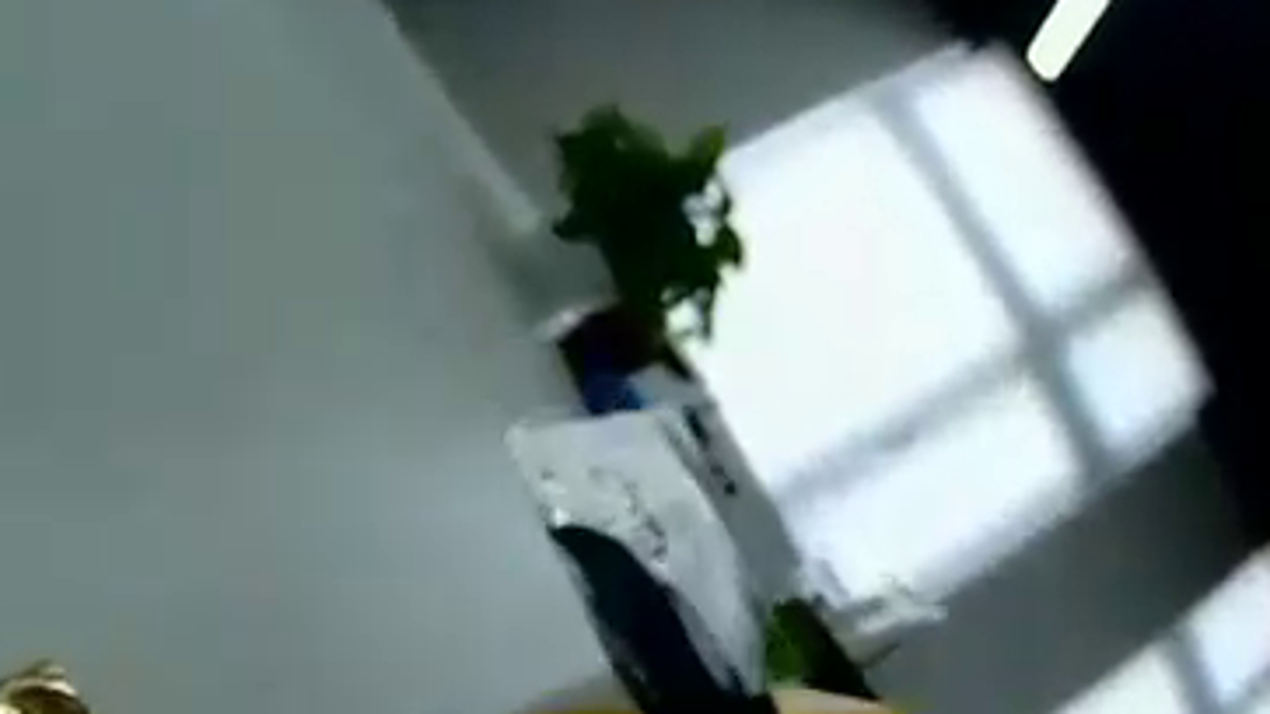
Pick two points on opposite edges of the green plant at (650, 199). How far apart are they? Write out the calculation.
Real size ~ 30.1 cm
Edge pixels: (645, 323), (653, 130)
Size in pixels = sqrt((653 - 645)**2 + (323 - 130)**2) = 193 px
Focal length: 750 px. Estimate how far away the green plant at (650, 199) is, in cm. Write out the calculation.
Depth = focal length * real size / size in pixels = 750 * 30.1 / 193 = 117.0 cm
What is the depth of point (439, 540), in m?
0.36
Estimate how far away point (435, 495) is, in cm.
38.5
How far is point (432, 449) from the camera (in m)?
0.41
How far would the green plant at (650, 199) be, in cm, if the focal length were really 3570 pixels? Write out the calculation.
Depth = focal length * real size / size in pixels = 3570 * 30.1 / 193 = 556.8 cm
